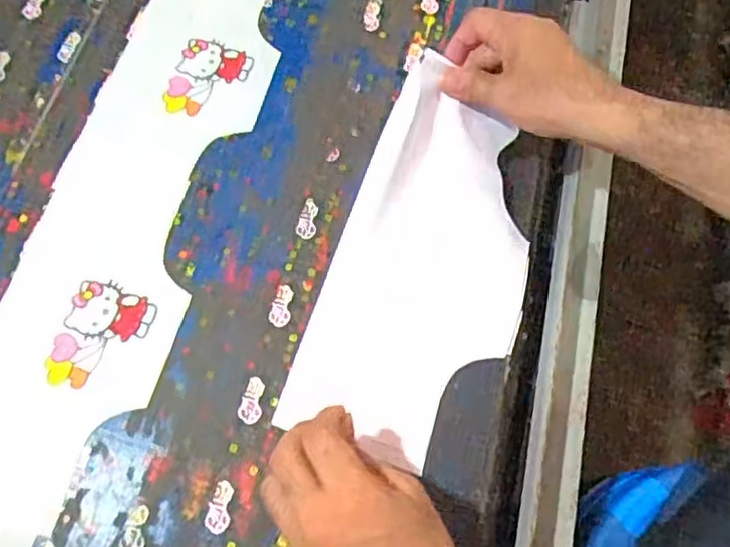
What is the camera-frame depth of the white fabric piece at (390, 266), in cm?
52.3
